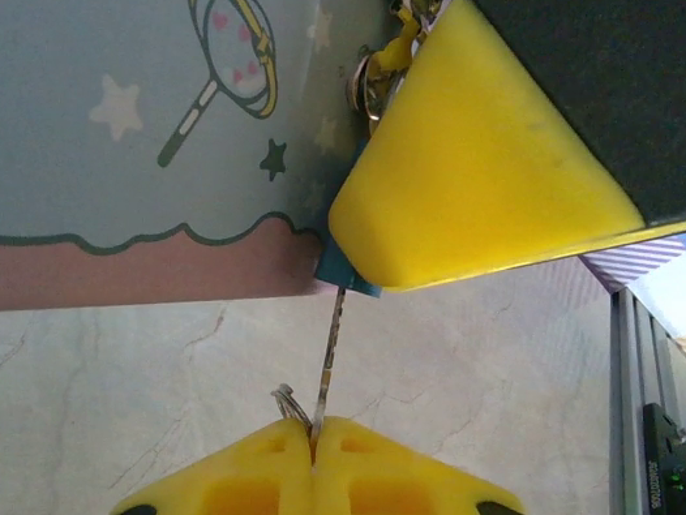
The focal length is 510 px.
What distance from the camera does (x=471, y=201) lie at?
0.069 meters

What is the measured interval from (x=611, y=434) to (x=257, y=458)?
0.383m

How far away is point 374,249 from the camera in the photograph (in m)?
0.080

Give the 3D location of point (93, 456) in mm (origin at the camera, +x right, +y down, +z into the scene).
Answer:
(-73, 59, 145)

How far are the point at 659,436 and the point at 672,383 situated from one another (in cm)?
15.3

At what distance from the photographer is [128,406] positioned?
0.160 metres

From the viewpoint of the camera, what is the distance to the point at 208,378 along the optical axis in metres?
0.185

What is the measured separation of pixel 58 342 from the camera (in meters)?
0.156

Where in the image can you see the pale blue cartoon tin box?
(97, 112)

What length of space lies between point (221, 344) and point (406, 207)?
0.464 ft

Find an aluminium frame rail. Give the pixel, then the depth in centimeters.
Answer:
(624,437), 39.3 centimeters

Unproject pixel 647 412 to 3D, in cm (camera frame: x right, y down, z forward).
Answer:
(25.2, 12.8, 43.8)

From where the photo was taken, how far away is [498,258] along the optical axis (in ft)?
0.225

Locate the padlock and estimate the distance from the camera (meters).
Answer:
[352,283], 0.086 meters

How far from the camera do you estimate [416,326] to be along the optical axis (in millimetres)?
294

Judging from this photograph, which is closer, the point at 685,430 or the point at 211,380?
the point at 211,380

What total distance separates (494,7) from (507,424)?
28.0cm

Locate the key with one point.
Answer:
(329, 359)

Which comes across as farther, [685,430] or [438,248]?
[685,430]

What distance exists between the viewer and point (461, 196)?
0.229ft

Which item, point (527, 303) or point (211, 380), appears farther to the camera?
point (527, 303)
